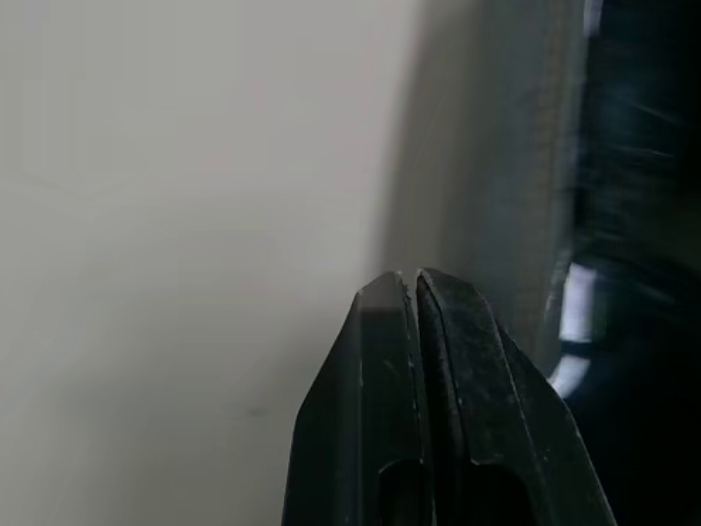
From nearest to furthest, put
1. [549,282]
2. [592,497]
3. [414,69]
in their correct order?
[592,497], [549,282], [414,69]

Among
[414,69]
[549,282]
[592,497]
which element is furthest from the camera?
[414,69]

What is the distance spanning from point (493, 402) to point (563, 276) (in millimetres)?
32

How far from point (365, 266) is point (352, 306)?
0.06 metres

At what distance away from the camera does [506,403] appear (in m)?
0.06

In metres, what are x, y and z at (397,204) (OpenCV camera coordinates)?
(0.012, -0.015, 0.142)

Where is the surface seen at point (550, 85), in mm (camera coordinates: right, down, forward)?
(32, -29, 88)

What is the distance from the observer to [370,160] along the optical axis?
0.488ft

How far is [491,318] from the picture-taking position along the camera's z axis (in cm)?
7.4

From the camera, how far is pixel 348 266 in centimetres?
14.4

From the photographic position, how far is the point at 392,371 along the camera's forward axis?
0.220ft

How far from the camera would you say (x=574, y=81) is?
0.09 meters

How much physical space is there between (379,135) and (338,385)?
9.7cm

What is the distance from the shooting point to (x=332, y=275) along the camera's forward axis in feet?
0.47

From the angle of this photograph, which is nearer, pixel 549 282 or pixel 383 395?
pixel 383 395

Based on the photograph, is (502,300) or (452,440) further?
(502,300)

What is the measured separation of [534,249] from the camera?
8.6 cm

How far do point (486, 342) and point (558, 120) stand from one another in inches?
1.53

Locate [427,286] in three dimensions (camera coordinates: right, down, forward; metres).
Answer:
(0.011, 0.003, 0.081)

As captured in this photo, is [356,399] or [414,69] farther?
[414,69]

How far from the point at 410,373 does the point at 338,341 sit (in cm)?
1.2

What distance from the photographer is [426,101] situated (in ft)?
0.47
